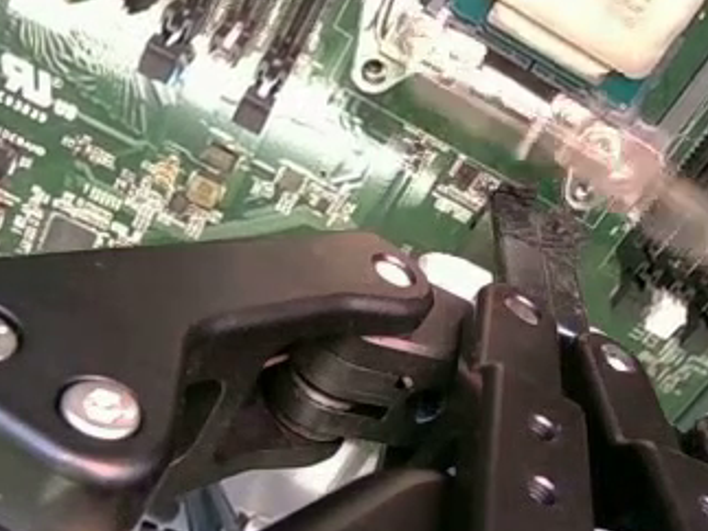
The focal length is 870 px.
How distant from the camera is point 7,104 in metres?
0.203

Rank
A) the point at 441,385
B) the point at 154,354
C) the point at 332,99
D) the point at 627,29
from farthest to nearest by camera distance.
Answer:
1. the point at 332,99
2. the point at 627,29
3. the point at 441,385
4. the point at 154,354

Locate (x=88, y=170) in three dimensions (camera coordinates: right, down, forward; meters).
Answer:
(-0.061, -0.022, 0.210)

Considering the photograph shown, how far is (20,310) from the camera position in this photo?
0.260ft

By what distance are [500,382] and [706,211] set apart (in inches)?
4.90

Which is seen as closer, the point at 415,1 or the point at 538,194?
the point at 415,1

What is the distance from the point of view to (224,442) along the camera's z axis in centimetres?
10.3

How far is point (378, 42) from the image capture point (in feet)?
0.611

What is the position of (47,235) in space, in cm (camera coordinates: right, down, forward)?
(-7.3, -0.7, 21.9)

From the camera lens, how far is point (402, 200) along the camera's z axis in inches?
8.14

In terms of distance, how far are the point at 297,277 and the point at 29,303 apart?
1.28 inches

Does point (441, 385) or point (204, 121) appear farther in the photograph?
point (204, 121)

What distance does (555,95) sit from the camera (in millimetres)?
187

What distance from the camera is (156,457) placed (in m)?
0.072

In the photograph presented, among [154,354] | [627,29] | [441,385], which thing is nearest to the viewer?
[154,354]

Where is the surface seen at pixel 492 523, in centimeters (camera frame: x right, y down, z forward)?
(1.2, 2.2, 7.4)

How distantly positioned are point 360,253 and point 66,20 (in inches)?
4.34

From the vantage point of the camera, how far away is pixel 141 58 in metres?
0.177

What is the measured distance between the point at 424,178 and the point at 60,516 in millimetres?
146

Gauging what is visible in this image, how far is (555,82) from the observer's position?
18.5cm

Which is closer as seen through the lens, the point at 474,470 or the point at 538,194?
the point at 474,470
